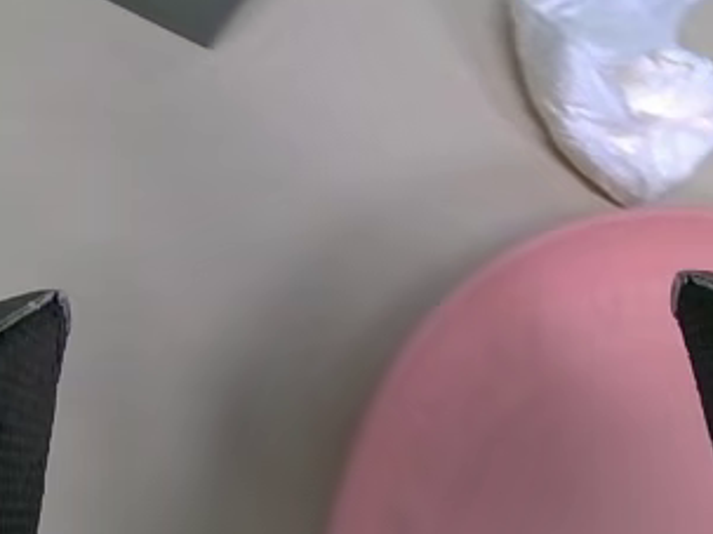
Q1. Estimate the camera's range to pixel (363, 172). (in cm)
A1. approx. 22.3 centimetres

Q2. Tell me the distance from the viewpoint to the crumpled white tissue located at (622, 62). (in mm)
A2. approx. 234 millimetres

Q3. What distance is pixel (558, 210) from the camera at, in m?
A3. approx. 0.235 metres

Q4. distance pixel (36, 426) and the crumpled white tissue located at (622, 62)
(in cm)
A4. approx. 18.7 centimetres

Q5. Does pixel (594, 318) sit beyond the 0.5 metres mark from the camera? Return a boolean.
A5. false

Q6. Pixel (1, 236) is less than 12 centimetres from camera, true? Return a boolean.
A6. false

